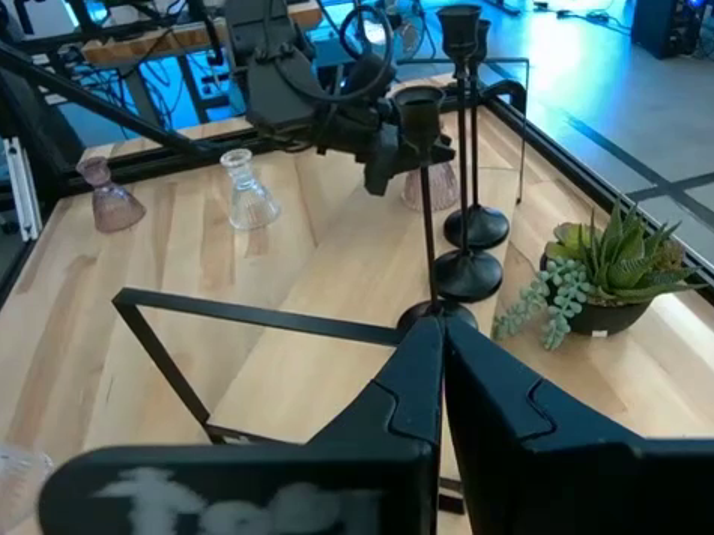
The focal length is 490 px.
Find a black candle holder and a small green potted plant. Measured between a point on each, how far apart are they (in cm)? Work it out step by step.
Black candle holder: pixel (417, 99), depth ≈ 37.5 cm
Small green potted plant: pixel (611, 266), depth ≈ 39.4 cm
Difference in the image plane ≈ 20.3 cm
Depth difference = 39.4 - 37.5 = 1.9 cm
Straight-line distance = sqrt(difference in the image plane^2 + depth difference^2) = sqrt(20.3^2 + 1.9^2) = 20.4 cm
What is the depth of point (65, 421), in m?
0.438
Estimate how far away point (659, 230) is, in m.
0.384
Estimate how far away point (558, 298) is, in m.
0.417
